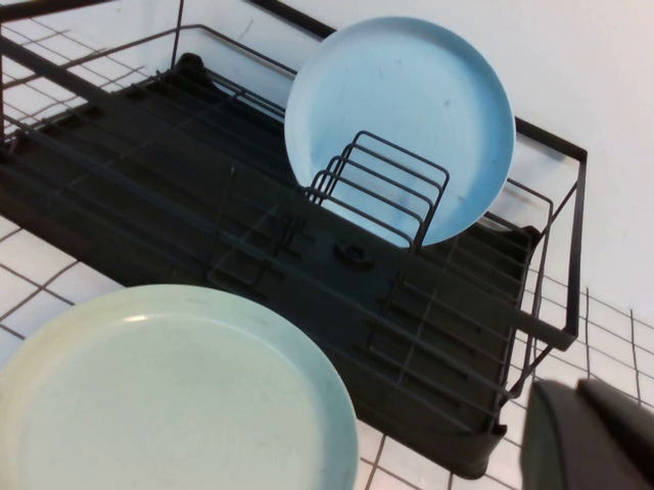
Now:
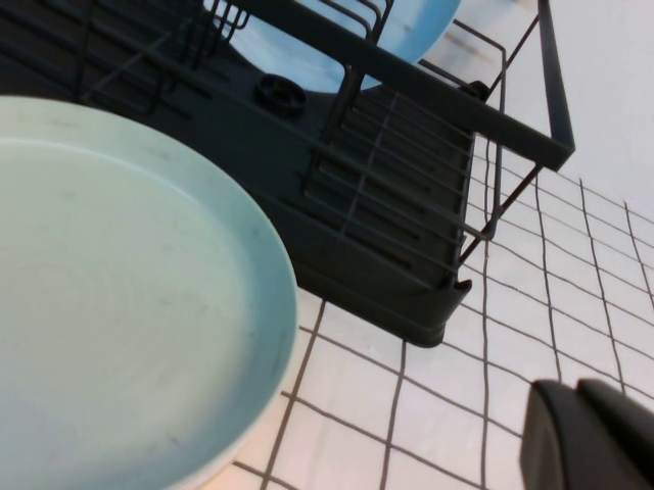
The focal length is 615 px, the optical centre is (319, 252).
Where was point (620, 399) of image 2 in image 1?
on the gripper
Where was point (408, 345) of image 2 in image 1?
[454, 477]
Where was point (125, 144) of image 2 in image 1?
[236, 314]
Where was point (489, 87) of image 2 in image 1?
[540, 232]
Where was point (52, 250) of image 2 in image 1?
[185, 401]
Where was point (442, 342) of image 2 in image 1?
[485, 474]
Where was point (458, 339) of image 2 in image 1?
[499, 472]
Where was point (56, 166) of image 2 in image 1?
[189, 334]
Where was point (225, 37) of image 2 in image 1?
[312, 203]
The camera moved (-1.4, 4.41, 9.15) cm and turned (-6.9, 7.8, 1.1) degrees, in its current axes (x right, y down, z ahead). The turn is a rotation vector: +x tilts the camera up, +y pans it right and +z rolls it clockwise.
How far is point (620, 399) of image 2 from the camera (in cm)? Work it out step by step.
Same point in image 1: it moves with the camera, so can't triangulate
Depth by eye ≈ 10.3 cm
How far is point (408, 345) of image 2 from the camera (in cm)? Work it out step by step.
Same point in image 1: (454, 477)
Lens distortion: small
Without the rotation = (454, 477) rotated by (6.9, -7.8, -1.1) degrees = (368, 391)
Disparity in y = 391 - 345 = 46 px
Pixels from centre = 391 - 252 = 139 px
Depth = (focal length * move down - pixels from centre * move ahead) / disparity = (615 * 4.41 - 139 * 9.15) / 46 = (2712.15 - 1271.85) / 46 = 1440.3 / 46 = 31.3 cm
